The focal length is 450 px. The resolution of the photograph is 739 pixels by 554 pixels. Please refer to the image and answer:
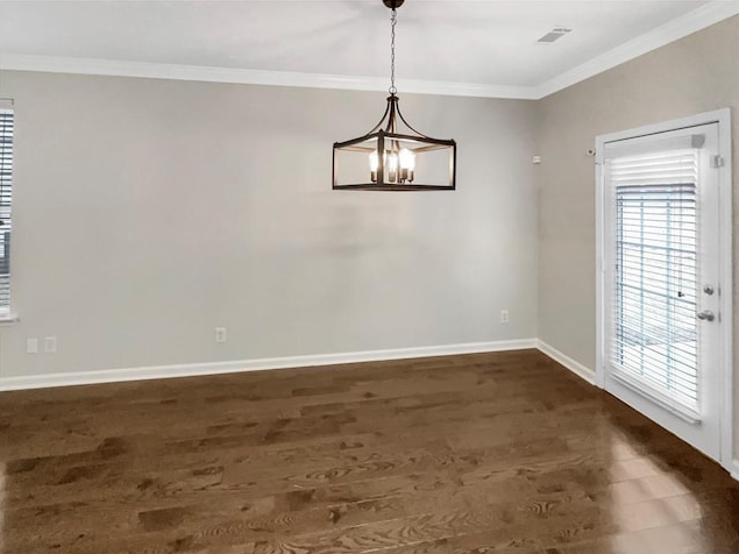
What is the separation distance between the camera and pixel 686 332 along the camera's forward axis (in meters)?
3.01

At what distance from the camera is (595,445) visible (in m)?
2.99

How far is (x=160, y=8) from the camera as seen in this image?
285 cm

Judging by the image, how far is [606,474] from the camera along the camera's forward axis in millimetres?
2653

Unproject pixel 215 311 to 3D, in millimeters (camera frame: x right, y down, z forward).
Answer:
(-1447, 324, 4278)

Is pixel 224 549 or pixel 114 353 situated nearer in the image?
pixel 224 549

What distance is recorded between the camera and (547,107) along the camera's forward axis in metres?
4.64

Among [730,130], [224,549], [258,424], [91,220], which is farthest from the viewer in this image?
[91,220]

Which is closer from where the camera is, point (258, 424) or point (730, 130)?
point (730, 130)

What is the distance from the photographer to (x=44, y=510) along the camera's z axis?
233cm

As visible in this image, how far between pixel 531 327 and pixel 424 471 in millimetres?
2793

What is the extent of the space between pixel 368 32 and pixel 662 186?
232 centimetres

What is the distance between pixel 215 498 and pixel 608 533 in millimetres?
1987

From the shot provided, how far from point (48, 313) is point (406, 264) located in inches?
129

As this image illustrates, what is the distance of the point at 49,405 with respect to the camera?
3602mm

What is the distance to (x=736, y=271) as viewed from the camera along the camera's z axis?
268 centimetres

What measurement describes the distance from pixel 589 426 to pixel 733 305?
3.97 ft

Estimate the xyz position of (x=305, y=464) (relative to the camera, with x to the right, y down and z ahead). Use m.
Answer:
(-0.39, 1.15, 2.77)

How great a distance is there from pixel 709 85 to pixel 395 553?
3230 millimetres

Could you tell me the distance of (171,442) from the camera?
3040 mm

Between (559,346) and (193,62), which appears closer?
(193,62)

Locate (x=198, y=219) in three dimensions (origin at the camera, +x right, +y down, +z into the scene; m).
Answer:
(-1.57, -0.53, 4.17)

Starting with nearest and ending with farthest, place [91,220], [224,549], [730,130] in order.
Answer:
[224,549], [730,130], [91,220]
